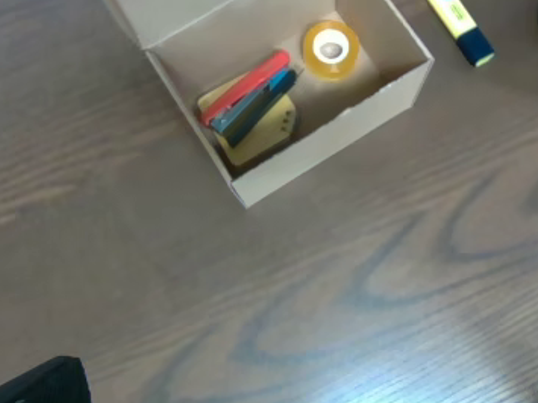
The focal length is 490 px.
[request] Suppose a tracker confused the two and placed the yellow tape roll at (331, 43) at the yellow highlighter at (476, 49)'s location. In the image, is its error toward the left or right?
[reply] right
[request] If the yellow tape roll at (331, 43) were stacked directly on top of the yellow highlighter at (476, 49), which way would the yellow tape roll at (331, 43) have to shift sideways in the image: right or left?
[reply] right
